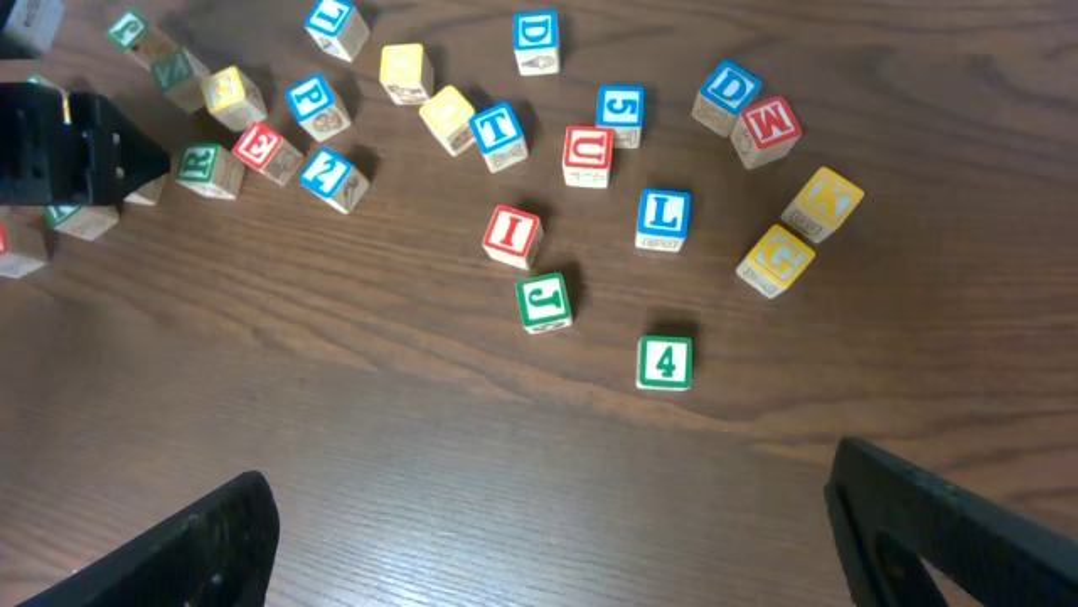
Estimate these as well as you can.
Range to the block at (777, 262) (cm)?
32.6 centimetres

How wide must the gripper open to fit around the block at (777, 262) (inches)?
1.5 inches

